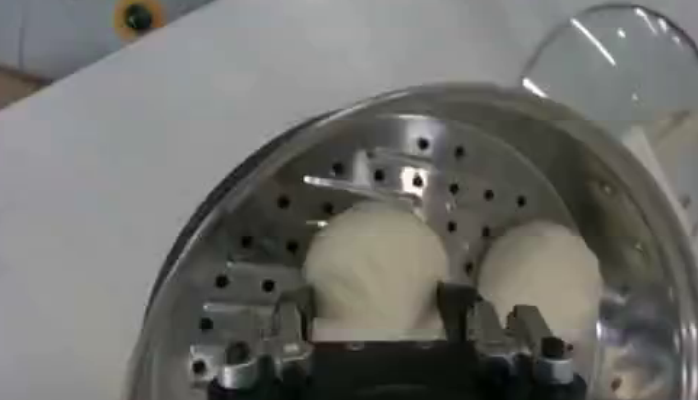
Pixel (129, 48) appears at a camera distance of 37.0 cm.
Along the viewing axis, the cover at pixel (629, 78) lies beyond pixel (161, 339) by 27.3 cm.
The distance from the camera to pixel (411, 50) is 43.5 cm.
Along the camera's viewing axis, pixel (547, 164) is 28.9 cm out.
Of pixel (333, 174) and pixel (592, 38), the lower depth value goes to pixel (333, 174).
